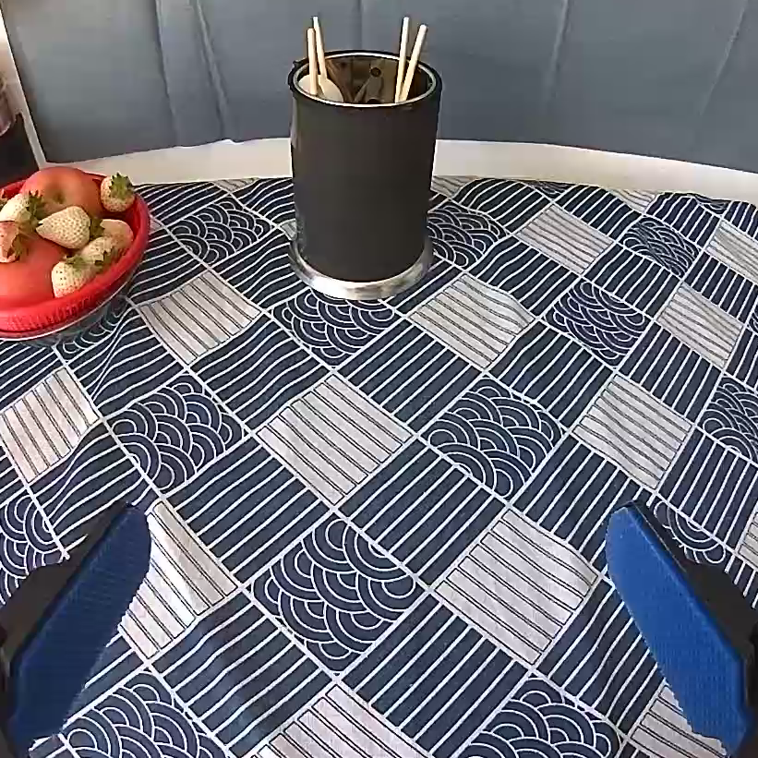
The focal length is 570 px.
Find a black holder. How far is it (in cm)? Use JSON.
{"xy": [364, 181], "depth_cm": 36.6}
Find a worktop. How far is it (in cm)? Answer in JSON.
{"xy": [341, 486], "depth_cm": 33.9}
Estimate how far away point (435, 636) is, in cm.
28.0
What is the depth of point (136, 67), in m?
0.499
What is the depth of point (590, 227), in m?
0.516
